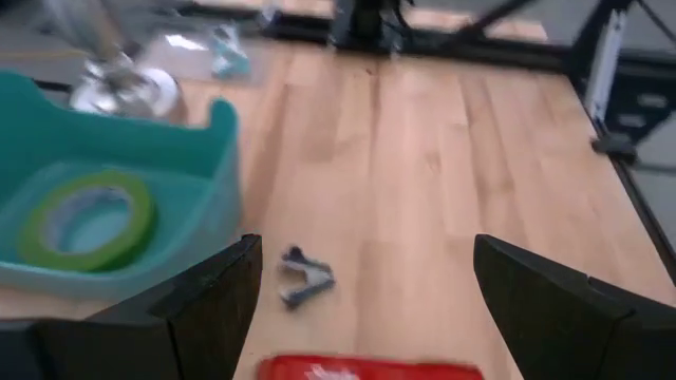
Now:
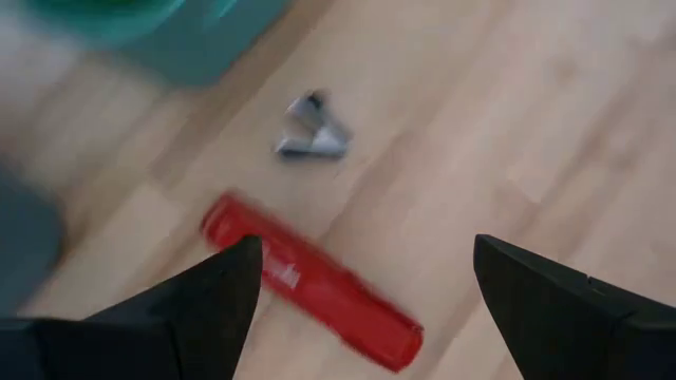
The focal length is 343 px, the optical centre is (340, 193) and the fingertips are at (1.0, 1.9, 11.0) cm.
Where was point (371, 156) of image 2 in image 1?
[353, 273]
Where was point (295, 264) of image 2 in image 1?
[349, 367]
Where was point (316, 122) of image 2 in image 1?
[301, 265]
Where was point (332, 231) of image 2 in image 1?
[359, 344]
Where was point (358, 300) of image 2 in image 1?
[427, 372]
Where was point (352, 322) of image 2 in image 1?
out of view
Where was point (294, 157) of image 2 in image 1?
[299, 300]
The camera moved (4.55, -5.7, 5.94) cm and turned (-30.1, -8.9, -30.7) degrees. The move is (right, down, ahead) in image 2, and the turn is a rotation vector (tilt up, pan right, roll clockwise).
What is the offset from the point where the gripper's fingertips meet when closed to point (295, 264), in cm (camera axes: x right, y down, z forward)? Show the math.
Match in image 1: (349, 367)
Lens distortion: small
Corrected for the turn = (349, 367) rotated by (30.1, 8.9, 30.7) degrees = (362, 177)
Parallax in y = 177 - 264 = -87 px
Pixels from centre = 177 - 193 = -16 px
Depth = (focal length * move down - pixels from centre * move ahead) / parallax = (343 * (-5.7) - (-16) * 5.94) / (-87) = (-1955.1 - (-95.04)) / (-87) = -1860.06 / (-87) = 21.4 cm
Right of the camera = (x - centre x) * depth / focal length = (295 - 340) * 21.4 / 343 = -2.8 cm
Down from the camera = (y - centre y) * depth / focal length = (264 - 193) * 21.4 / 343 = 4.4 cm
Offset = (right, down, depth) - fingertips = (-2.8, 4.4, 21.4) - (1.0, 1.9, 11.0) = (-3.8, 2.5, 10.4) cm
Between the fingers? no
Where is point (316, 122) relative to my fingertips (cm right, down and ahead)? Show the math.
Match in image 1: (301, 265)
Lens distortion: small
Corrected for the turn = (301, 265) rotated by (30.1, 8.9, 30.7) degrees = (370, 72)
Parallax in x = 370 - 316 = 54 px
Pixels from centre = 370 - 340 = 30 px
Depth = (focal length * move right - pixels from centre * move ahead) / parallax = (343 * 4.55 - 30 * 5.94) / 54 = (1560.65 - 178.2) / 54 = 1382.45 / 54 = 25.6 cm
Right of the camera = (x - centre x) * depth / focal length = (316 - 340) * 25.6 / 343 = -1.8 cm
Down from the camera = (y - centre y) * depth / focal length = (122 - 193) * 25.6 / 343 = -5.3 cm
Offset = (right, down, depth) - fingertips = (-1.8, -5.3, 25.6) - (1.0, 1.9, 11.0) = (-2.8, -7.2, 14.6) cm
Between the fingers? no
